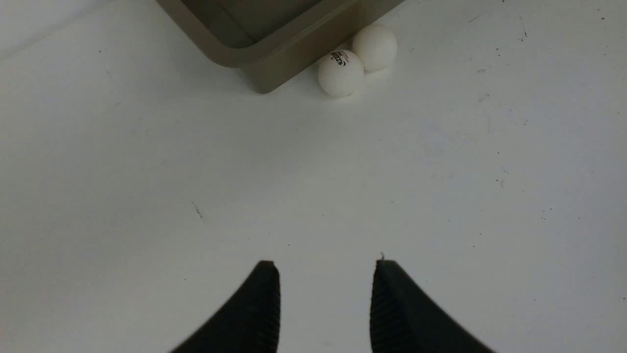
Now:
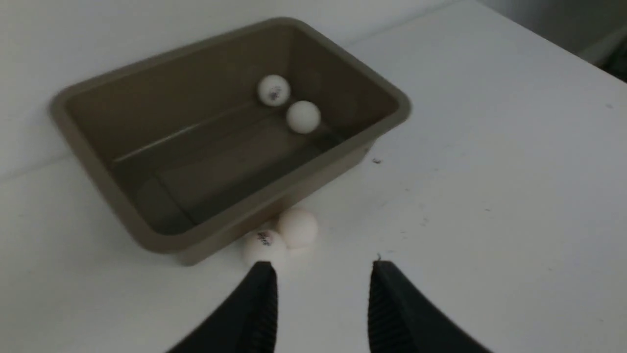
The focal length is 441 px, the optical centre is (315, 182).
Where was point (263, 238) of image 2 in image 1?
[338, 57]
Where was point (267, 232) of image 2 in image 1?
[342, 51]
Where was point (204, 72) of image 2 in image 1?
out of view
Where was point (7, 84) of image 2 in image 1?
out of view
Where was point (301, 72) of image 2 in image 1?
out of view
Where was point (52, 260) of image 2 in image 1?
[134, 92]
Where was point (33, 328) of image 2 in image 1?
[126, 153]
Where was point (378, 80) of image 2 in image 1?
out of view
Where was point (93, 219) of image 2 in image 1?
[166, 52]
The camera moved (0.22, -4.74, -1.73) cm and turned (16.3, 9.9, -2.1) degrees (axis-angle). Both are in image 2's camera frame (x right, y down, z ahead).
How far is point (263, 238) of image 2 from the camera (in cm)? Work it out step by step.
Same point in image 1: (338, 57)
Lens distortion: small
Corrected for the turn = (338, 57) rotated by (-16.3, -9.9, 2.1) degrees = (264, 185)
Parallax in y = 185 - 238 = -53 px
Pixels from centre = 185 - 182 = 3 px
Depth = (focal length · move down - pixels from centre · move ahead) / parallax = (441 · (-4.74) - 3 · (-1.73)) / (-53) = (-2090.34 - (-5.19)) / (-53) = -2085.15 / (-53) = 39.3 cm
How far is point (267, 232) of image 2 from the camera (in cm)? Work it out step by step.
Same point in image 1: (342, 51)
Lens distortion: small
Corrected for the turn = (342, 51) rotated by (-16.3, -9.9, 2.1) degrees = (268, 180)
Parallax in y = 180 - 232 = -52 px
Pixels from centre = 180 - 182 = -2 px
Depth = (focal length · move down - pixels from centre · move ahead) / parallax = (441 · (-4.74) - (-2) · (-1.73)) / (-52) = (-2090.34 - 3.46) / (-52) = -2093.8 / (-52) = 40.3 cm
